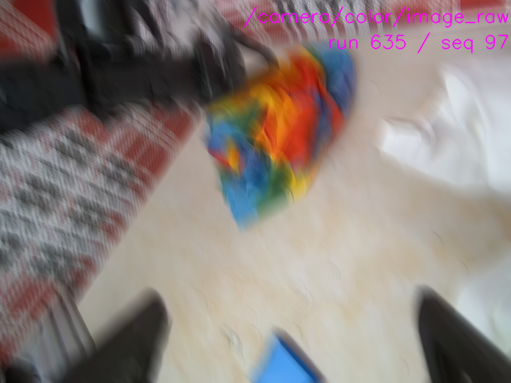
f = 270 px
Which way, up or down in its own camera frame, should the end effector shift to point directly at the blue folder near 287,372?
It's down.
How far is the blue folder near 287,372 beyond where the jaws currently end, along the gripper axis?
The blue folder near 287,372: 10.5 cm.
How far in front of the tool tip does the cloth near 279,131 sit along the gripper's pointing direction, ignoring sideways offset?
Roughly 27.6 cm.
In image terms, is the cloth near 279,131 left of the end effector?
Yes
